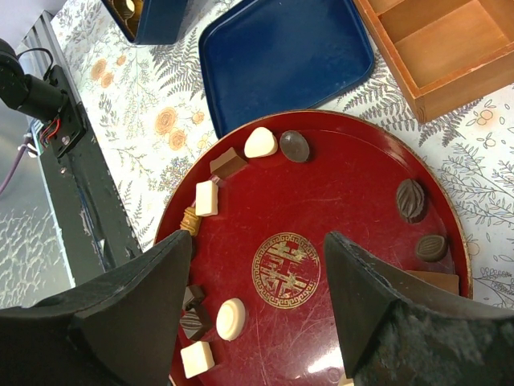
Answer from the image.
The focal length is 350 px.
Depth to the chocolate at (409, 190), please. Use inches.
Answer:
~10.8 inches.
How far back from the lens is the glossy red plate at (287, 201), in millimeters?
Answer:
~342 millimeters.
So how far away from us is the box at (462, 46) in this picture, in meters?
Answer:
~0.295 meters.
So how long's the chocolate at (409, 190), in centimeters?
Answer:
~3.4 centimeters.
